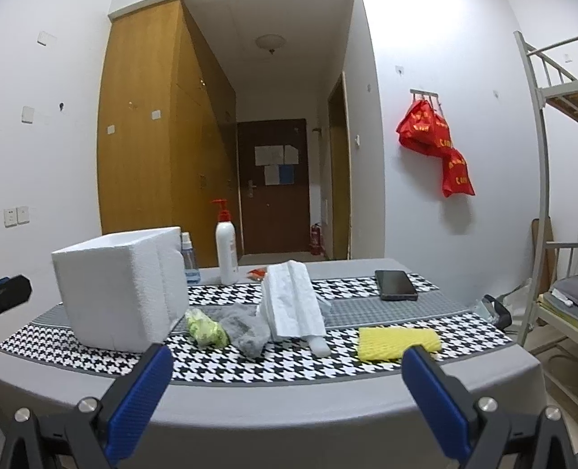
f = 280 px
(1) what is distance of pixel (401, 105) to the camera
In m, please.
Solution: about 1.44 m
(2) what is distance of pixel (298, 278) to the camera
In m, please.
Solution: about 0.41 m
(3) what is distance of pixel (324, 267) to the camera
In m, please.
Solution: about 0.75 m
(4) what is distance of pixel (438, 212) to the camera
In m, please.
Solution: about 1.54 m
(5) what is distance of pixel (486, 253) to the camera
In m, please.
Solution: about 1.59 m
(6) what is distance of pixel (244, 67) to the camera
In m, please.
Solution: about 3.04 m
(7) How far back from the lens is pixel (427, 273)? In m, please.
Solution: about 1.60 m
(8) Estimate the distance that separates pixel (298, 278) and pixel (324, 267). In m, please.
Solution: about 0.35 m
